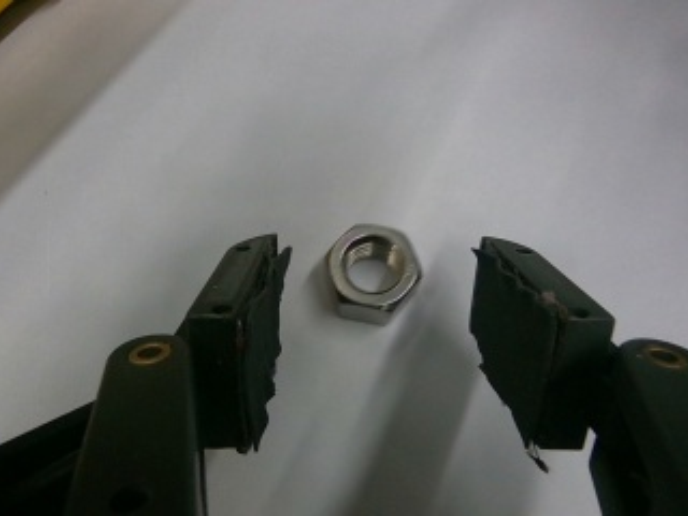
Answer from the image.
Q1. Which object has the greater depth, the point at (413, 41) or the small shiny steel hex nut at (373, 271)?
[1] the small shiny steel hex nut at (373, 271)
[2] the point at (413, 41)
A1. [2]

Q2. How far does the camera sit from the point at (304, 228)?
[1] 12.6 cm
[2] 25.3 cm
A2. [1]

Q3. Distance of the point at (523, 484) from camera < 7.7 cm?
[1] Yes
[2] No
A3. [2]

Q4. distance camera the point at (104, 216)
[1] 9.0 cm
[2] 25.0 cm
[3] 12.6 cm
[4] 17.8 cm
A4. [3]

Q5. the point at (392, 121) or the point at (323, 366) nearer to camera
[1] the point at (392, 121)
[2] the point at (323, 366)
A5. [2]

Q6. In this photo, does the point at (52, 338) lie less than 20 cm from the point the shot was taken from?
[1] No
[2] Yes
A6. [2]

